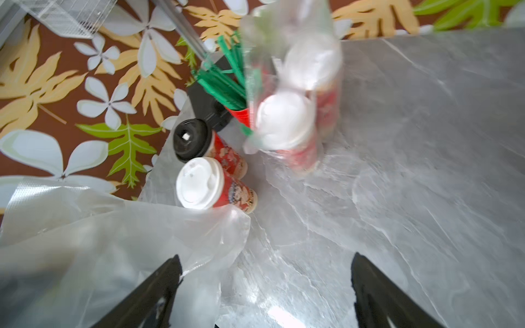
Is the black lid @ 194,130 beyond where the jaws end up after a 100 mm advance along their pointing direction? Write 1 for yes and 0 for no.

1

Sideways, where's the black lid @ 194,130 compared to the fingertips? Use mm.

left by 129

